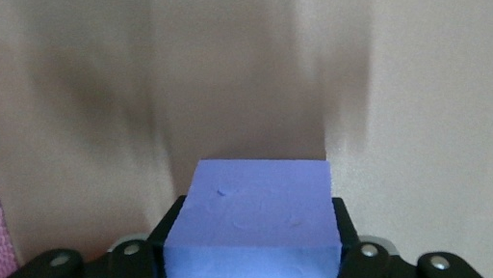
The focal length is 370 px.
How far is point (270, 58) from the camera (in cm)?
15.9
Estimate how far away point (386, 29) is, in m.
0.159
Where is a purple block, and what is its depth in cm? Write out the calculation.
Pixel: (253, 242)
Opposite edges: (168, 237), (339, 237)
Size in the image = 339 - 168 = 171 px
Actual size ≈ 5.4 cm
Depth = focal length × actual size / size in the image = 370 × 5.4 / 171 = 11.7 cm
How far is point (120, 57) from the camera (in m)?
0.156
